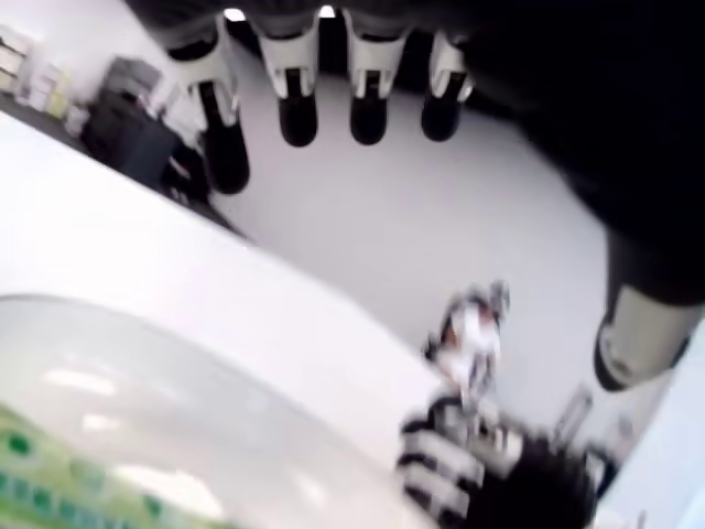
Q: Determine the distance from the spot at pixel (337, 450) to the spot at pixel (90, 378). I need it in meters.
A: 0.100 meters
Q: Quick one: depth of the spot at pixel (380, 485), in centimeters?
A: 16.4 centimeters
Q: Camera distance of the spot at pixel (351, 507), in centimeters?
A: 15.5 centimeters
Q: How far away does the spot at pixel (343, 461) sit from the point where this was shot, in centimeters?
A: 17.1 centimeters
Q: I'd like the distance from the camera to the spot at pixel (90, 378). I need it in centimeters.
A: 12.5 centimeters
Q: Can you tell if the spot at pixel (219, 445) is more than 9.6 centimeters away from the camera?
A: yep
